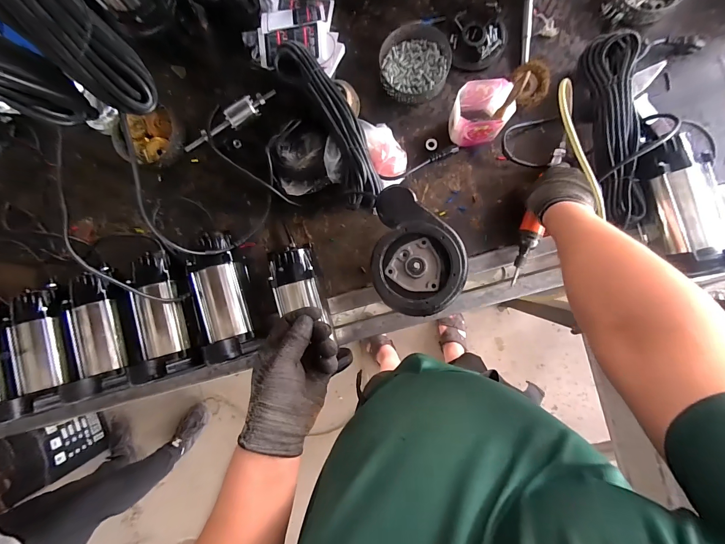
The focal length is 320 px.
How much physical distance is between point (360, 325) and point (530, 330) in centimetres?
111.7

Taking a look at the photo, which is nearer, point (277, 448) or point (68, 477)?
point (277, 448)

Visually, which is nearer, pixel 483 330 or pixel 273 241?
pixel 273 241

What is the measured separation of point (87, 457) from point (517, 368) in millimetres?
1890

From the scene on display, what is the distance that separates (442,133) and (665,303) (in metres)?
0.477

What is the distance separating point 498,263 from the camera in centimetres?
63.1

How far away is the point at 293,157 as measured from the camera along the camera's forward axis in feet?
2.028

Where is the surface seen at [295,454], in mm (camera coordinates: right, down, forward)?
(-71, 191, 341)

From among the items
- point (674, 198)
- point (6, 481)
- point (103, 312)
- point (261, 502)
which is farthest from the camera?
point (6, 481)

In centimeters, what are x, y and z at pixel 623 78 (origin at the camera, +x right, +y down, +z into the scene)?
(45.1, -33.4, 55.9)

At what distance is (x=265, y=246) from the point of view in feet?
2.202

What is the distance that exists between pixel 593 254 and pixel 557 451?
0.692 feet

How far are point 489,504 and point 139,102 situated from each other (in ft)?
1.598

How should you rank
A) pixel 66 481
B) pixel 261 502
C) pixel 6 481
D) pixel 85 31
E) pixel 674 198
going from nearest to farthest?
pixel 85 31 < pixel 261 502 < pixel 674 198 < pixel 6 481 < pixel 66 481

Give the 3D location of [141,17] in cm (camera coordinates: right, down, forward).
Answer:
(-41.5, -47.9, 60.9)

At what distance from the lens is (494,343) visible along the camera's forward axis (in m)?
1.381

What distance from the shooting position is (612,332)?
1.014 feet

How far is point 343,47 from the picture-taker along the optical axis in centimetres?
62.3

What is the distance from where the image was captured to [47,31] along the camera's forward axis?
0.242 m

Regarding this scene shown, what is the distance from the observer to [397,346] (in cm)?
147.1

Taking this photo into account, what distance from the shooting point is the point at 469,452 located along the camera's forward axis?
284mm

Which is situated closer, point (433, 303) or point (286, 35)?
point (433, 303)
